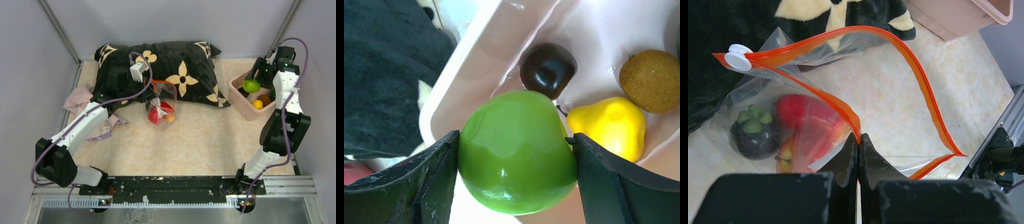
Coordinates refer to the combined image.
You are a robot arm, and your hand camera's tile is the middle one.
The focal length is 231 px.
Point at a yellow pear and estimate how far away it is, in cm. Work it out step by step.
Location: (608, 127)
Edge pixels: (580, 106), (644, 138)
Span in pixels = √((644 − 580)² + (138 − 106)²) = 72 px
Physical span ≈ 7.5 cm
Distance from the camera = focal length × physical span ÷ span in pixels = 231 × 7.5 ÷ 72 = 24.1 cm
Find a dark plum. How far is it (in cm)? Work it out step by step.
Location: (548, 69)
Edge pixels: (525, 57), (568, 82)
Span in pixels = √((568 − 525)² + (82 − 57)²) = 50 px
Physical span ≈ 5.5 cm
Distance from the camera = focal length × physical span ÷ span in pixels = 231 × 5.5 ÷ 50 = 25.4 cm
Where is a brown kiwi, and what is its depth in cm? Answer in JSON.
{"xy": [655, 80], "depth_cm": 22.2}
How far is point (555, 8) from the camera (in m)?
0.270
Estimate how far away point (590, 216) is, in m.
0.108
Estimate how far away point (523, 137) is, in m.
0.117
